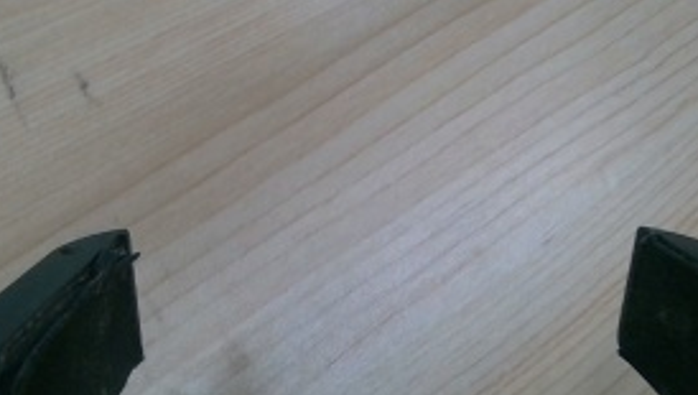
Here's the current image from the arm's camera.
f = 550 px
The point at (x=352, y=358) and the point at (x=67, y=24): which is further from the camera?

The point at (x=67, y=24)

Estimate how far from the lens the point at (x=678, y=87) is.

16.9 cm

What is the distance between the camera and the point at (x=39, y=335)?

6.5 cm

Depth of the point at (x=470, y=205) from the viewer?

15.3 cm

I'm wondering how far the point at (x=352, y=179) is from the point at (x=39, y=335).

10.2 cm

